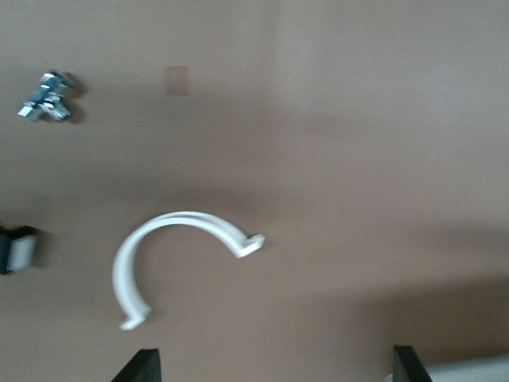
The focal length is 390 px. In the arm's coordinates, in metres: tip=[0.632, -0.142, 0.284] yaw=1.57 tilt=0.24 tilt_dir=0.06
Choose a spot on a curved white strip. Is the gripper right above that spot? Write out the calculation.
Curved white strip: pixel (241, 244)
Where the gripper would land: (289, 179)
Offset right in the picture ≈ -0.057 m
Offset up in the picture ≈ -0.071 m
Picture right, in the arm's axes = (cos(yaw), sin(yaw)) = (cos(1.57), sin(1.57)) = (0.001, 1.000)
Picture up, in the arm's axes = (-sin(yaw), cos(yaw)) = (-1.000, 0.001)
Move = offset right × picture right + offset up × picture up = -0.057 × (0.001, 1.000) + (-0.071) × (-1.000, 0.001) = (0.071, -0.057) m
Target = tip + move = (0.632, -0.142) + (0.071, -0.057) = (0.703, -0.199) m
Length of the move = √(0.071² + (-0.057)²) = 0.091 m
Lined up (within 0.02 m)? 0.091 ≥ 0.02, so no
